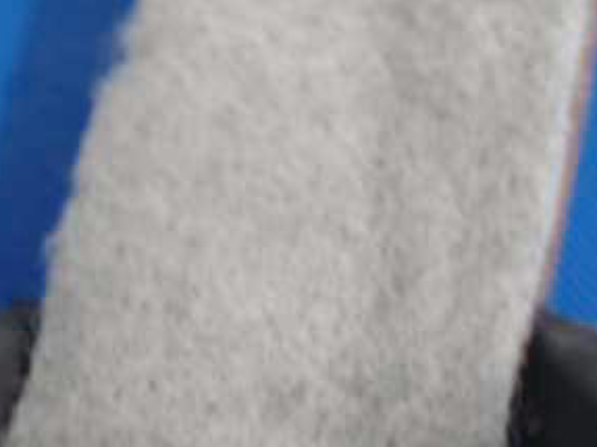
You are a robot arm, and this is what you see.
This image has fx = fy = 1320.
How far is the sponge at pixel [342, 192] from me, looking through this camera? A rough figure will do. 15 centimeters
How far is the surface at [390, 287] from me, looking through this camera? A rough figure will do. 14 centimeters
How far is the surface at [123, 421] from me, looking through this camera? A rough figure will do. 14 centimeters
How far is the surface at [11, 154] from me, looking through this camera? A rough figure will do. 17 centimeters
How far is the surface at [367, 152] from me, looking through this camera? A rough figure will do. 15 centimeters
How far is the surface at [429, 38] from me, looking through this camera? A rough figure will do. 15 centimeters
